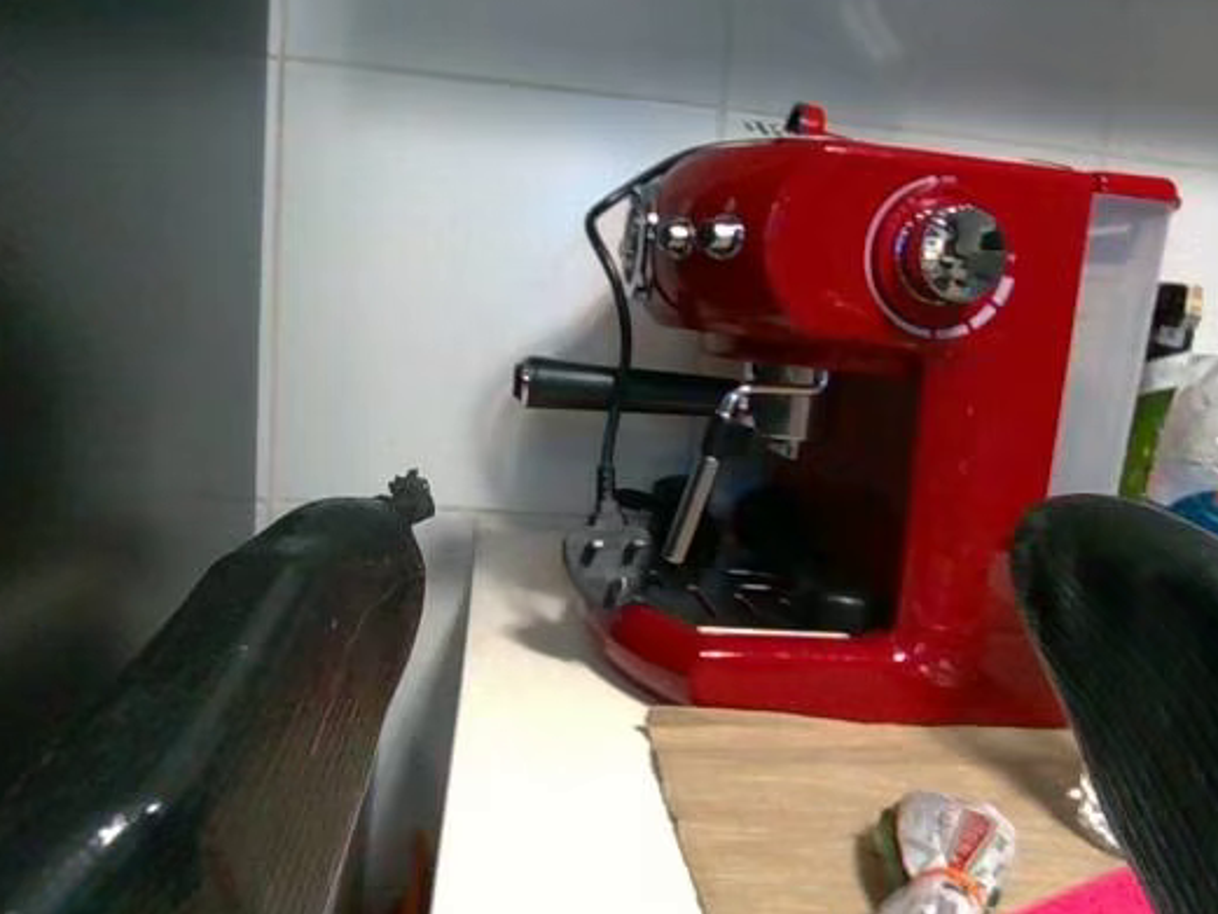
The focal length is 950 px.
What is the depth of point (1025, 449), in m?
0.456
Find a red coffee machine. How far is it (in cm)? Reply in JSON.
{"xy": [933, 314], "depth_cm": 43.8}
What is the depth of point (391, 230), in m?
0.610
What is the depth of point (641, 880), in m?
0.318
